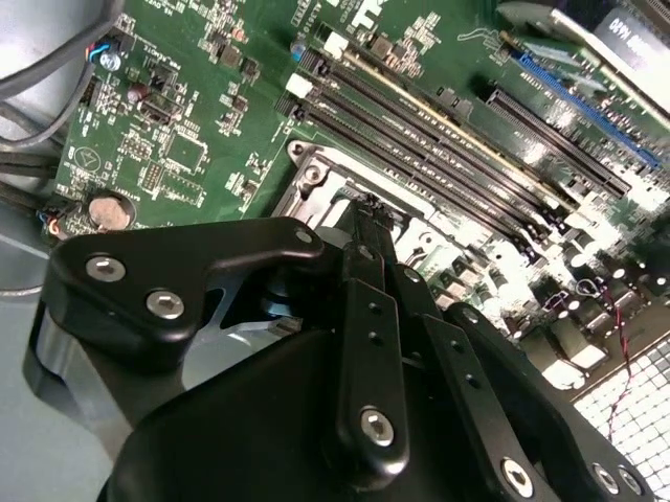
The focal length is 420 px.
Please tell me the depth of the spot at pixel (508, 151) as seen from the camera. Answer in millimeters. No need to be exact. Return JSON. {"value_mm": 197}
Please tell me the depth of the spot at pixel (322, 240) as seen from the camera. Answer in millimeters. No need to be exact. Return JSON. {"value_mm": 128}
Please tell me the depth of the spot at pixel (140, 198) as seen from the camera. Answer in millimeters. No need to be exact. Return JSON. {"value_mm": 211}
Please tell me the depth of the spot at pixel (283, 69) as seen from the camera. Answer in millimeters. No need to be exact. Return JSON. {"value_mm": 178}
Please tell me the depth of the spot at pixel (151, 93) as seen from the camera. Answer in millimeters. No need to be exact. Return JSON. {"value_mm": 178}
